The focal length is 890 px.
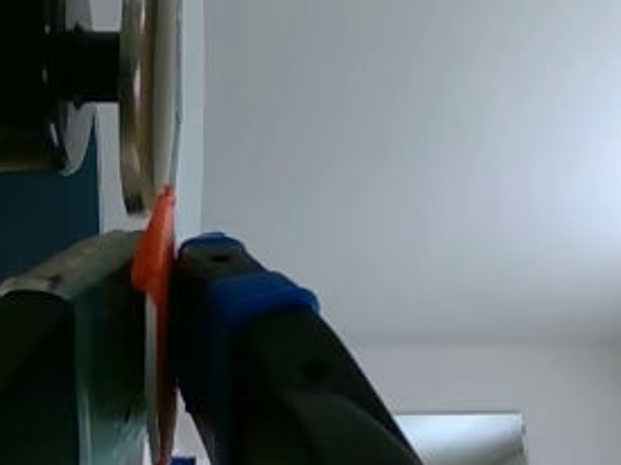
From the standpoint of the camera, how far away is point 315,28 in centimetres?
139.7

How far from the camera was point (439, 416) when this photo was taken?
2579 mm

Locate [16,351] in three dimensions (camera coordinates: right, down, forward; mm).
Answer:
(-29, 12, 86)

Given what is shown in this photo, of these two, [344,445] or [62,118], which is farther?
[62,118]

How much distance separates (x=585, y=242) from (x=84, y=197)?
5.501 ft

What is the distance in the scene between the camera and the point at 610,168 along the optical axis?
1795 millimetres

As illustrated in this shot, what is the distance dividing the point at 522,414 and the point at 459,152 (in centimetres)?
115.7

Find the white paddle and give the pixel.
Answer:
[188, 1]

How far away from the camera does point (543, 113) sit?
1.62 metres

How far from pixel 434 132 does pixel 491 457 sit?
4.477 feet

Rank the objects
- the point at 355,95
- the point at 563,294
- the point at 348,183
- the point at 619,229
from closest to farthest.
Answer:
the point at 355,95
the point at 348,183
the point at 619,229
the point at 563,294

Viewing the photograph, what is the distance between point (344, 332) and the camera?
2561 mm

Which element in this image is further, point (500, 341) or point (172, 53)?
point (500, 341)

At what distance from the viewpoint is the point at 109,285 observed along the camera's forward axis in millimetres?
104

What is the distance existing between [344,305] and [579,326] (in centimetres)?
69.7

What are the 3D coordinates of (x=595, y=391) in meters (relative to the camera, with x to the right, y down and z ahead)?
(0.835, 0.470, 2.650)

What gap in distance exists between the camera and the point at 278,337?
0.303 ft

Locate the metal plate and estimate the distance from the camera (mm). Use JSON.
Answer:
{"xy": [143, 62], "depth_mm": 120}

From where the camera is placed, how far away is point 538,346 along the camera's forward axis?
8.823 feet
